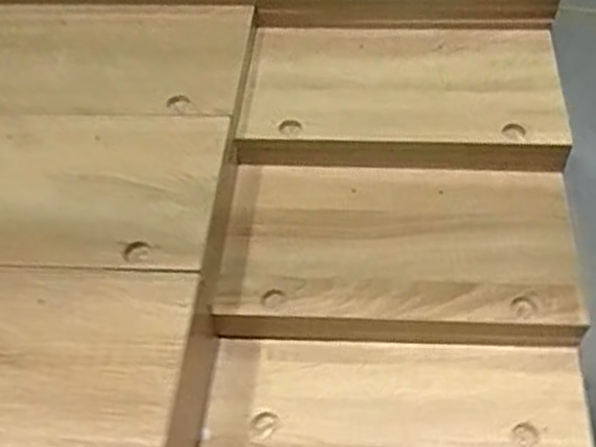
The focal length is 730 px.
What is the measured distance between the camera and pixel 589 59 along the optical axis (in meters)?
1.596

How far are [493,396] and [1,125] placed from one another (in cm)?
63.5

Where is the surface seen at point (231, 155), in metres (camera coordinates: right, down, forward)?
(-0.075, -0.077, 0.831)

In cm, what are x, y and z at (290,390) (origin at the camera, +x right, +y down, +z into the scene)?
(-0.7, 16.6, 73.5)

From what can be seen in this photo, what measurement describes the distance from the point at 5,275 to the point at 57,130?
216mm

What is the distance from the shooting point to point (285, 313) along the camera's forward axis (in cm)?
74.6

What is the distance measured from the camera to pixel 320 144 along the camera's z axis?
0.842m

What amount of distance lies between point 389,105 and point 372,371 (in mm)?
319

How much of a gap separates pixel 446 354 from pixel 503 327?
0.205ft

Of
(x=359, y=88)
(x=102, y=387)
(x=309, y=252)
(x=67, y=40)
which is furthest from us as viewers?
(x=67, y=40)

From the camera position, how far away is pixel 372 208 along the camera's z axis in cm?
81.2

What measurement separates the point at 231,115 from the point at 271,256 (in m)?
0.175

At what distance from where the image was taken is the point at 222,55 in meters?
0.935

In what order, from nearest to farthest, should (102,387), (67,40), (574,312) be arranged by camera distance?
(102,387) → (574,312) → (67,40)

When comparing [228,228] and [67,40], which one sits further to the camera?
[67,40]

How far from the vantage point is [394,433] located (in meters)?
0.698

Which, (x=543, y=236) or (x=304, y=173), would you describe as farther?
(x=304, y=173)

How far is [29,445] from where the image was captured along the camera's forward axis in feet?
1.945

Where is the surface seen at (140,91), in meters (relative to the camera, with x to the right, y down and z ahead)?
(-0.199, -0.168, 0.938)

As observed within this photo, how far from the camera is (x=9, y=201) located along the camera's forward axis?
30.53 inches

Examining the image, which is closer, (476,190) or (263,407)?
(263,407)

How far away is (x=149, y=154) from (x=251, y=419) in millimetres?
295

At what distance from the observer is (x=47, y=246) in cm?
72.7
